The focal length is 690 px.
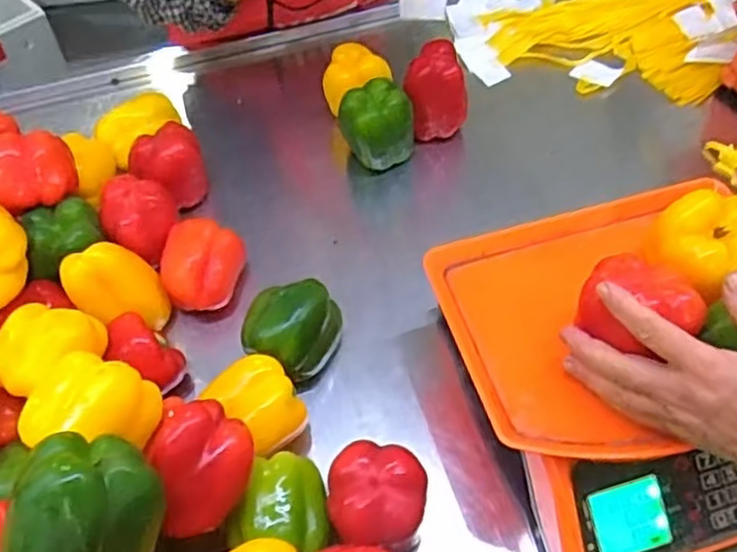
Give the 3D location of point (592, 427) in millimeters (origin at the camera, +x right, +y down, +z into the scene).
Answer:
(162, 110, 496)

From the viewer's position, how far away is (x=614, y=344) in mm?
477

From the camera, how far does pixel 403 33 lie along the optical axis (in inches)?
40.05

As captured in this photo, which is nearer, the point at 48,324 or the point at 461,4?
the point at 48,324

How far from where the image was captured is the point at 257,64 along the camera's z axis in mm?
1003

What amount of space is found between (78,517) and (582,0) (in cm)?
93.9

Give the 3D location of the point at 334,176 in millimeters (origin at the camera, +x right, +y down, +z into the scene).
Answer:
(-45, -132, 906)

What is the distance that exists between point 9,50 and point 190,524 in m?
2.04

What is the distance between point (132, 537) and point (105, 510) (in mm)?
27

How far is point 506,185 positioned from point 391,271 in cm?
18.8

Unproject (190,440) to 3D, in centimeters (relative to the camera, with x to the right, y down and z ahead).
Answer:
(-12.5, 11.6, 48.1)

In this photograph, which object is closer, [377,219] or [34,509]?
[34,509]

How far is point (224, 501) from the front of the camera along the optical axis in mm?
494

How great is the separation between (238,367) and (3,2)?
2.47 metres

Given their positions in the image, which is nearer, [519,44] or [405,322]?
[405,322]

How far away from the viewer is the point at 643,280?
485 mm

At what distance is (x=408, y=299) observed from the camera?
2.305 feet

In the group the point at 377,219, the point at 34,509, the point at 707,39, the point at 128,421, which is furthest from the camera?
the point at 707,39

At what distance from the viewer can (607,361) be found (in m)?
0.47

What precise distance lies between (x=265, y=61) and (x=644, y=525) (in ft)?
2.57

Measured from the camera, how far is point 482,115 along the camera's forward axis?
0.88m

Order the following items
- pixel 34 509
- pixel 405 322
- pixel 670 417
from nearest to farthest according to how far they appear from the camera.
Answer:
pixel 34 509, pixel 670 417, pixel 405 322

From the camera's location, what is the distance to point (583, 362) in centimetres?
48.7
